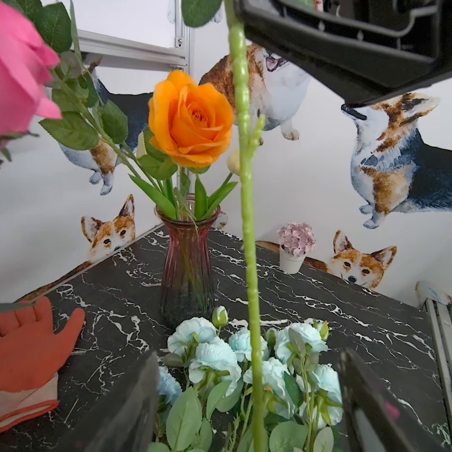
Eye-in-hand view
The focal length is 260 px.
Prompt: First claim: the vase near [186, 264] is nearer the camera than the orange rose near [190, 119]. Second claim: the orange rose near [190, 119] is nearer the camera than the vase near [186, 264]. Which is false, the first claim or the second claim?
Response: The first claim.

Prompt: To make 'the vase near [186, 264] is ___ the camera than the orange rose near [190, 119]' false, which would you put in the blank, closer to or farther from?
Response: Closer to.

